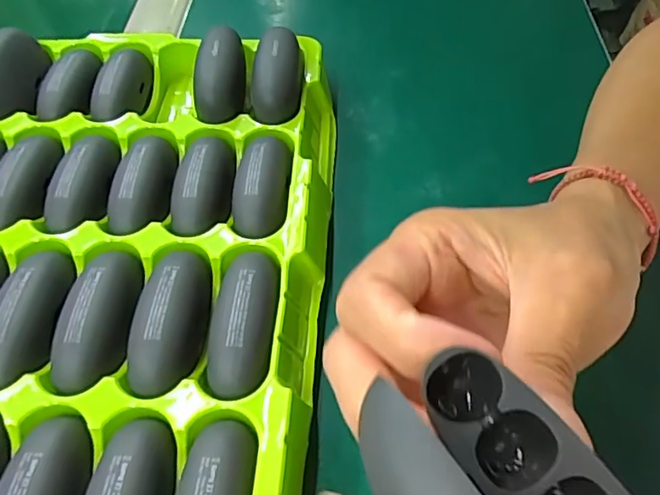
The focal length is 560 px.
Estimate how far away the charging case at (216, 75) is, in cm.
31.2
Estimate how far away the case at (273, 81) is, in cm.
30.9
